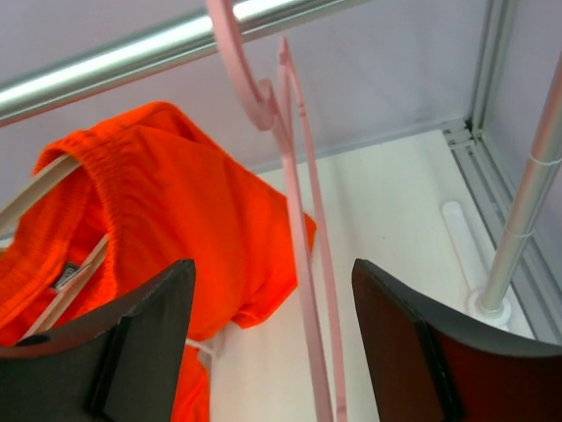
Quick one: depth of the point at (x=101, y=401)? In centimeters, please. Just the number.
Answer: 7.1
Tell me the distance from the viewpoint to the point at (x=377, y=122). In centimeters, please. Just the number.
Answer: 76.4
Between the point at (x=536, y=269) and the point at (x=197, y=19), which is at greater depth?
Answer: point at (x=536, y=269)
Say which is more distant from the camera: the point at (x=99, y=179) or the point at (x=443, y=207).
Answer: point at (x=443, y=207)
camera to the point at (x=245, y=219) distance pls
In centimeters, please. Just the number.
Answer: 53.7
